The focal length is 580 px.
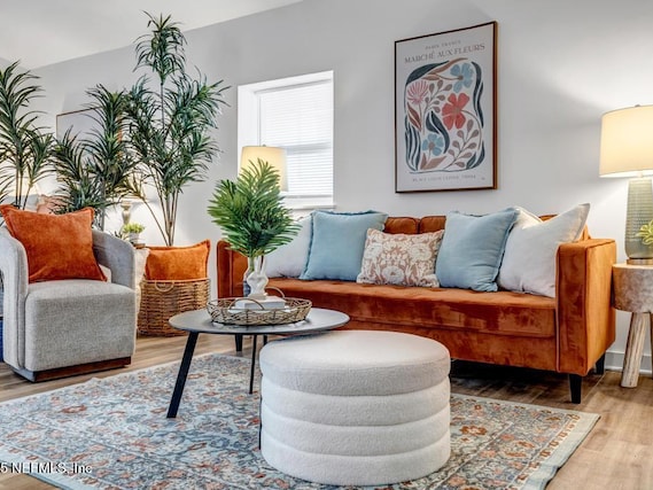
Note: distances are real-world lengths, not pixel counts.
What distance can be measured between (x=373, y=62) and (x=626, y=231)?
2061 mm

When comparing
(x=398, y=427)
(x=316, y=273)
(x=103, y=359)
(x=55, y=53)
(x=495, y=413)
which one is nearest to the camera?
(x=398, y=427)

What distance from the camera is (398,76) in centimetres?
400

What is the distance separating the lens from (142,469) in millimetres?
1819

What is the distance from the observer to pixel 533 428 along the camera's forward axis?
2208 millimetres

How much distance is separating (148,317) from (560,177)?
9.59ft

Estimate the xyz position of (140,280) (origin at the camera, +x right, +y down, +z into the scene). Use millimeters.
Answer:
(-1334, 255, 4201)

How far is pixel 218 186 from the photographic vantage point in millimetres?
2284

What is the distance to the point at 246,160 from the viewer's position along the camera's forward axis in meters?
4.27

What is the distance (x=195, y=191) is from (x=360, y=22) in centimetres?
202

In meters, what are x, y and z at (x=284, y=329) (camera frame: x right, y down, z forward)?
(-0.15, 0.29, 2.01)

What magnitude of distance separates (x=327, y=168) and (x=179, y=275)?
55.3 inches

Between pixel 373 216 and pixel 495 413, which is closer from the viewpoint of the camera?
pixel 495 413

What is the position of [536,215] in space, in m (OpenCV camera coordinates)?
(1.27, -0.18, 3.52)

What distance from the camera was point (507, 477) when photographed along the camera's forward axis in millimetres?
1750

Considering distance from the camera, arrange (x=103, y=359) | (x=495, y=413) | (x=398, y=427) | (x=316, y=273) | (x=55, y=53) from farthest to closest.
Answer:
(x=55, y=53)
(x=316, y=273)
(x=103, y=359)
(x=495, y=413)
(x=398, y=427)

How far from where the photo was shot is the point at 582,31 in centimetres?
336

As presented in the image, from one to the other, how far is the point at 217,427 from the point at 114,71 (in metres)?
4.49

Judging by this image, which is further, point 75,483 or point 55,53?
point 55,53

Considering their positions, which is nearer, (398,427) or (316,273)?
(398,427)

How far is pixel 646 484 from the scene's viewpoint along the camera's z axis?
1721 millimetres

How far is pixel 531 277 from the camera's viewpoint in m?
2.87

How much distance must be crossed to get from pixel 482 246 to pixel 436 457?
1.57m
